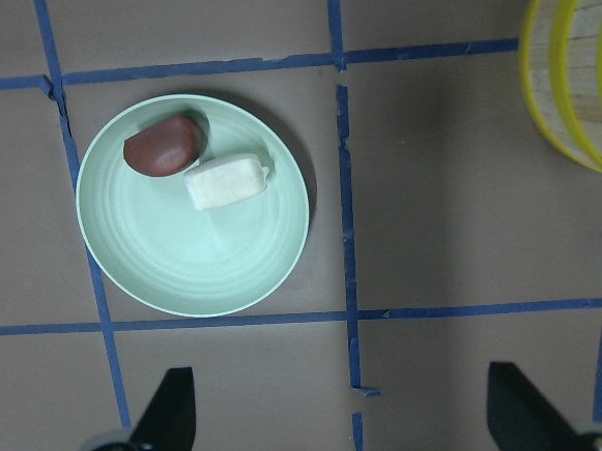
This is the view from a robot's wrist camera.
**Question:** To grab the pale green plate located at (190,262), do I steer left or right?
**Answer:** left

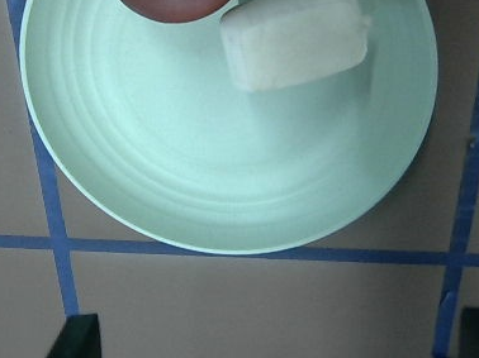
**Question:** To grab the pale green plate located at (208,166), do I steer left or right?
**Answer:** left

